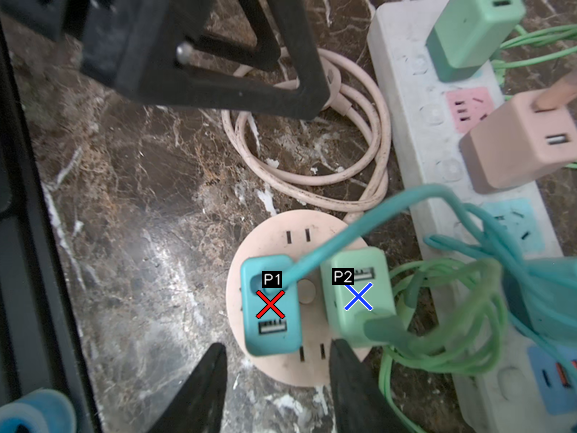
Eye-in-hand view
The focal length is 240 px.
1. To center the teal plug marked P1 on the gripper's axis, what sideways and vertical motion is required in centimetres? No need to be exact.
left by 0, then up by 1
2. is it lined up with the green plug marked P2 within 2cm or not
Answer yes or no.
no
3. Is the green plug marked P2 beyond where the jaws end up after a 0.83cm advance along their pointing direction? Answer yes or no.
yes
